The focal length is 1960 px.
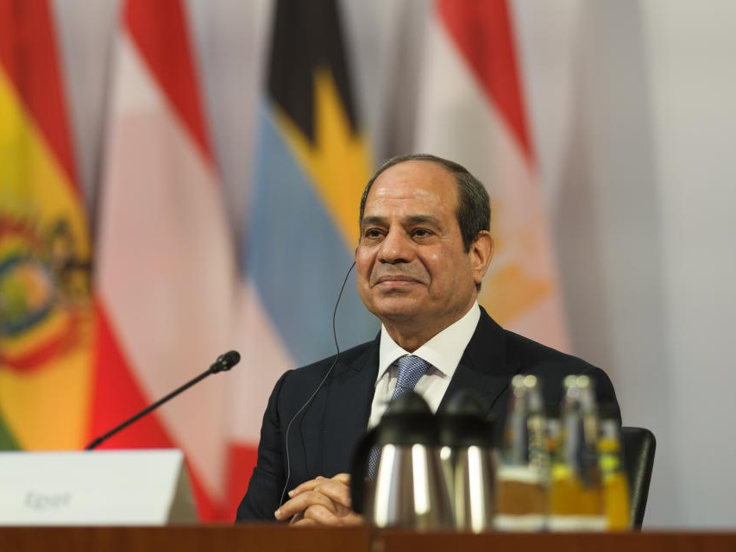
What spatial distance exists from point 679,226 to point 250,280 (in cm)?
165

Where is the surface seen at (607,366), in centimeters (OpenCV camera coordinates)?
(91, 34, 745)

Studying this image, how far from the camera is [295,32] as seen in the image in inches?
291

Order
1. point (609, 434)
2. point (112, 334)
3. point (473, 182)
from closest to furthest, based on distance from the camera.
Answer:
1. point (609, 434)
2. point (473, 182)
3. point (112, 334)

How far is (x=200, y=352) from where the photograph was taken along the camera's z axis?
7398mm

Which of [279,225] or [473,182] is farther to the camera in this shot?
[279,225]

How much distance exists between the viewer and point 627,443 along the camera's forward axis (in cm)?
414

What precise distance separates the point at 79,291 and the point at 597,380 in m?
3.91

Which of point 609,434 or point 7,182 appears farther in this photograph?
point 7,182

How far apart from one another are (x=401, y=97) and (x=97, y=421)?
6.15 feet

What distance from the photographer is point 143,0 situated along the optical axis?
24.7 feet

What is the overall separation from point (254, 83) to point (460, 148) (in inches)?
48.5

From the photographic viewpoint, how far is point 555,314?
697 cm

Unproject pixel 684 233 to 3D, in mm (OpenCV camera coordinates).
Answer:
(1205, -163, 7469)

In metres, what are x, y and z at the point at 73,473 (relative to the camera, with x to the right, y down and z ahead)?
(-0.38, 0.26, 2.53)

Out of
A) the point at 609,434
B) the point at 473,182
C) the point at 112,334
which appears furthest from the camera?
the point at 112,334

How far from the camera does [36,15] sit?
7831mm

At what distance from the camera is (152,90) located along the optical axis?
7.44m

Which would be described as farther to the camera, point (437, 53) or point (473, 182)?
point (437, 53)

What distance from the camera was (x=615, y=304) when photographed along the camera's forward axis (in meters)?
7.49

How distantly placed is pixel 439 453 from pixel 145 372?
15.8ft

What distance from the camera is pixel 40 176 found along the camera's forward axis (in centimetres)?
769

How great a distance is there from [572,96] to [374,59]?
83 centimetres
